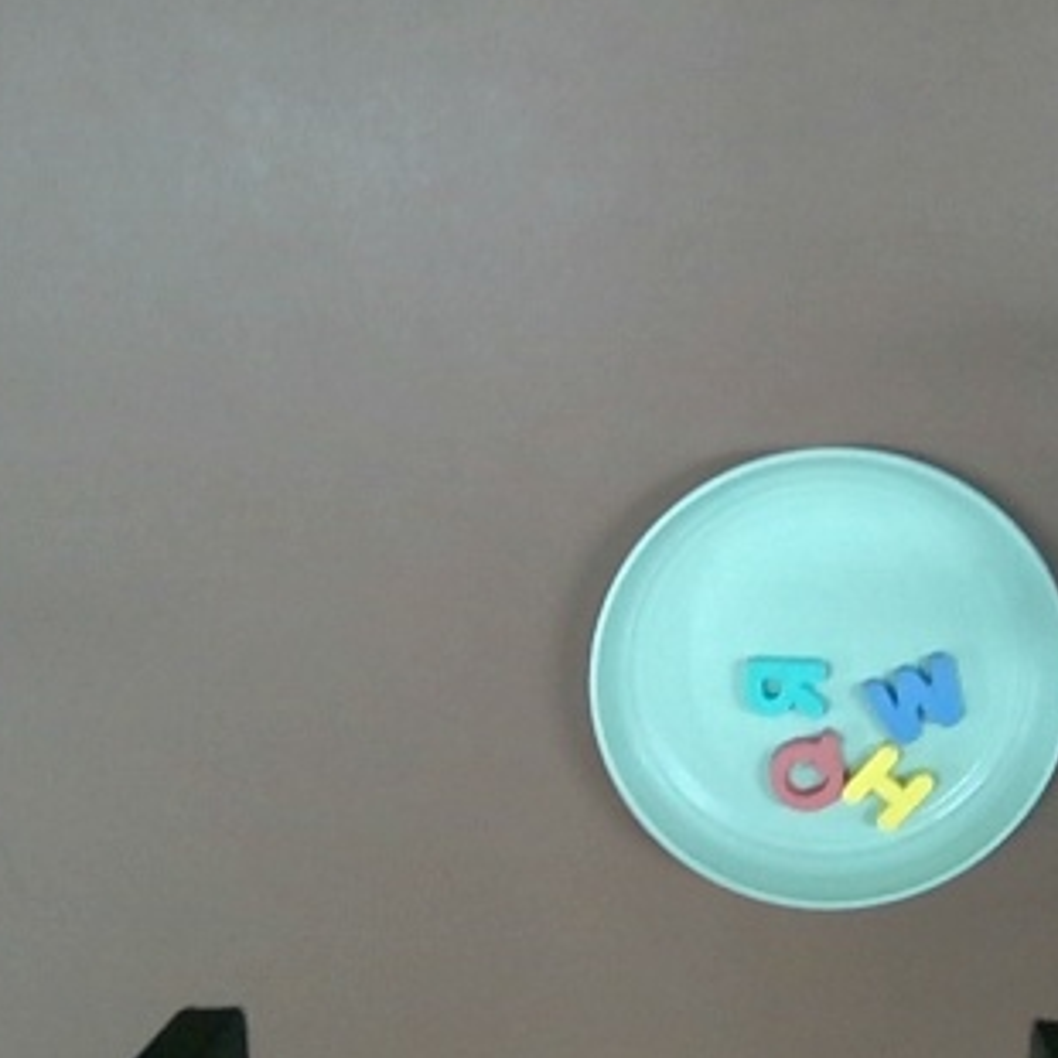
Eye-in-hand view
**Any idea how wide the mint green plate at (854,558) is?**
about 19.9 centimetres

